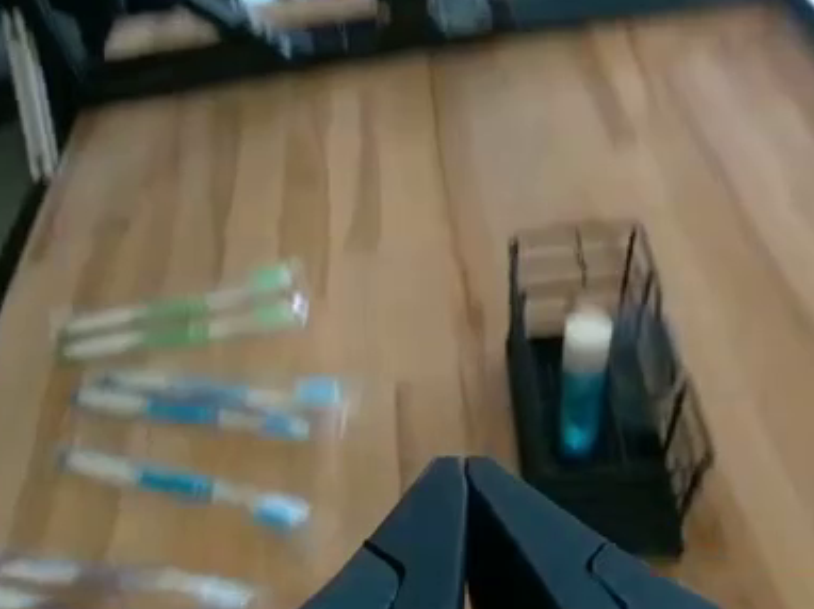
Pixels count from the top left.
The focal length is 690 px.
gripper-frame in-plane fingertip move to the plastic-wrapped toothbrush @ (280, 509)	left: 8.9 centimeters, then down: 16.8 centimeters
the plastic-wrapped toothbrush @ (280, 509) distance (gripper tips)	32.7 centimeters
